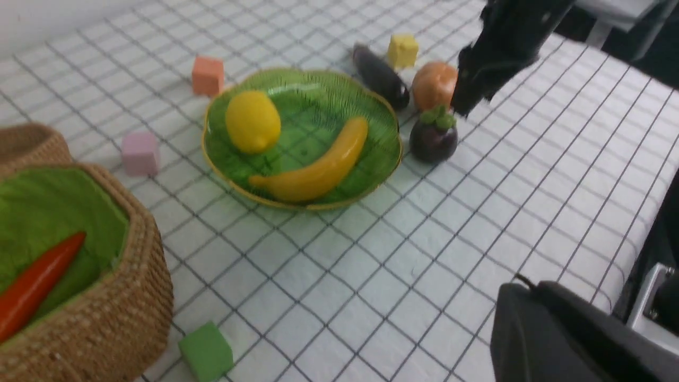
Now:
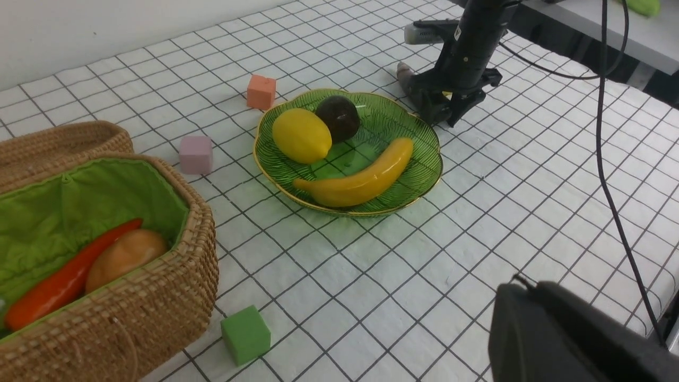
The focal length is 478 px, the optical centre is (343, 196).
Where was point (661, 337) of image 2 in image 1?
[624, 312]
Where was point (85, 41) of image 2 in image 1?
[8, 31]
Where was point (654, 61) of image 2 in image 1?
[610, 17]
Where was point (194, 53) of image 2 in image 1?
[133, 33]
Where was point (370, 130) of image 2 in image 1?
[326, 112]
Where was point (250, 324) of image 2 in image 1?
[209, 343]
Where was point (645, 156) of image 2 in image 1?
[604, 121]
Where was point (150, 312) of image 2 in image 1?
[97, 342]
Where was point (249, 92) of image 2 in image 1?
[194, 77]
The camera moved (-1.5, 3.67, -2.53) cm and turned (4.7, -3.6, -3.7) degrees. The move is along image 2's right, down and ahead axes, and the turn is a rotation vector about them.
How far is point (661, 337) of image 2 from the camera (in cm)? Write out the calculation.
Match in image 1: (624, 312)
Lens distortion: small
Without the rotation = (624, 312) rotated by (-4.7, 3.6, 3.7) degrees = (664, 380)
Disparity in y = 380 - 337 = 43 px
Pixels from centre = 380 - 196 = 184 px
Depth = (focal length · move down - pixels from centre · move ahead) / disparity = (478 · 3.67 - 184 · (-2.53)) / 43 = (1754.26 - (-465.52)) / 43 = 2219.78 / 43 = 51.6 cm
